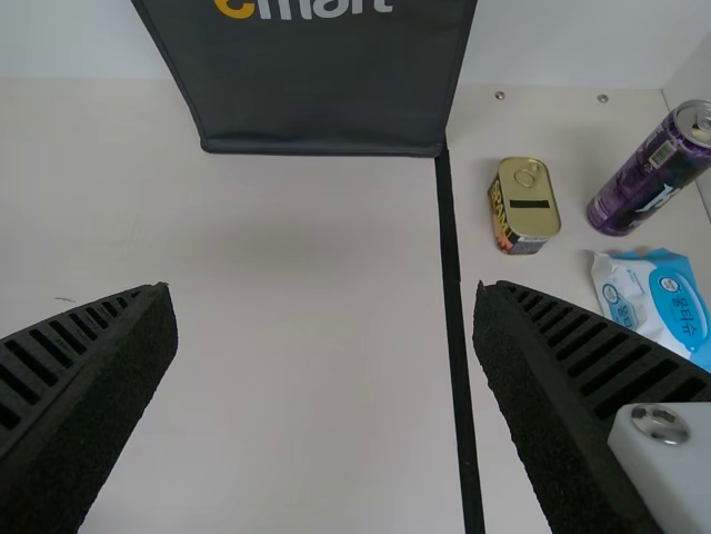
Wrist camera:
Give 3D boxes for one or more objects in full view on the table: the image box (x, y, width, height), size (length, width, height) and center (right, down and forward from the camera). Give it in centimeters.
- gold tin can: [489, 157, 72, 98]; [10.1, 6.0, 4.8]; [18.1, -6.2, 48.3] cm

